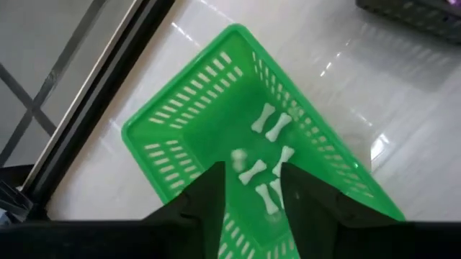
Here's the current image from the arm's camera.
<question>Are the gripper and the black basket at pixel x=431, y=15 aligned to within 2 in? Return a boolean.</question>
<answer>False</answer>
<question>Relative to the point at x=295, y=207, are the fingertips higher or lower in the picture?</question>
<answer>Higher.</answer>
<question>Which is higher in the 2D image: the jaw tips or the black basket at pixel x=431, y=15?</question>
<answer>The black basket at pixel x=431, y=15.</answer>
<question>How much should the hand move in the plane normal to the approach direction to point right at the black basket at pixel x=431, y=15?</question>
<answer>Right 10.4 cm / up 7.3 cm.</answer>
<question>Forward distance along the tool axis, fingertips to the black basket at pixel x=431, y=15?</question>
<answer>Approximately 5.2 cm.</answer>
